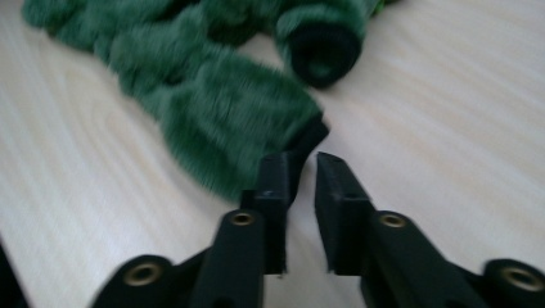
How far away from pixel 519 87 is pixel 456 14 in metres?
0.073

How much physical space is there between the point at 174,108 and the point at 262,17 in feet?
0.297

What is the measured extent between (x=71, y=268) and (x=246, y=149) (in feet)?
0.317

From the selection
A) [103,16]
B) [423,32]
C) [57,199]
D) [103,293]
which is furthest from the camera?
[423,32]

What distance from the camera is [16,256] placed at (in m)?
0.128

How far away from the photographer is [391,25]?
201mm

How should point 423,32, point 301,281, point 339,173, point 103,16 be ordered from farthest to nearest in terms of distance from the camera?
point 423,32, point 103,16, point 301,281, point 339,173

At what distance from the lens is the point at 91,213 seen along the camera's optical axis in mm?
137

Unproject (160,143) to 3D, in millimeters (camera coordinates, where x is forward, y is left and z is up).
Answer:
(156, 63, 6)

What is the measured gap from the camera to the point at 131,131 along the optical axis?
0.160 metres

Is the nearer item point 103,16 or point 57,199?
point 57,199

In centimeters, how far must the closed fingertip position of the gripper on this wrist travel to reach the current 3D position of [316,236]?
3.9

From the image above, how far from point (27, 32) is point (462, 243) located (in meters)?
0.308

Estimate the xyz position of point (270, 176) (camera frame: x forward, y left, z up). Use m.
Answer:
(0.085, 0.000, -0.007)

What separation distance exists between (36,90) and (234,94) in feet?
0.457

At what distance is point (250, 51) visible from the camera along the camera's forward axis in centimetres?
18.9

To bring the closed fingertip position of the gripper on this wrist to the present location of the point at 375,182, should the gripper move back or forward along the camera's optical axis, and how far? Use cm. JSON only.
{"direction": "forward", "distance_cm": 3.0}

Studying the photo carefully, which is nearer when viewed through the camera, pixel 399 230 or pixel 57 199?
pixel 399 230

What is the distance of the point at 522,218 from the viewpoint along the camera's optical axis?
0.433 ft

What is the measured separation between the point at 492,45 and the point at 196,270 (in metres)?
0.232

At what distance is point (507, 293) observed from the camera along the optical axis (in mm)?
51

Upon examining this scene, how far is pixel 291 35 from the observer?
0.510ft

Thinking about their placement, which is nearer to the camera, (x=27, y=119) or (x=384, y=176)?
(x=384, y=176)

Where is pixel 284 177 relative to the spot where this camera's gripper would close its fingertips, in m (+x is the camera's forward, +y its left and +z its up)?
(-0.028, 0.005, -0.001)

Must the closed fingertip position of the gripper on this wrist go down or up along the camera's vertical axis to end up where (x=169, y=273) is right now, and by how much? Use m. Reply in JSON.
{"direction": "down", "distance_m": 0.018}

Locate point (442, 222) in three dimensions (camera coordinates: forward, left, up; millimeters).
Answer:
(132, -81, -33)

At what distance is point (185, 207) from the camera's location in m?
0.138
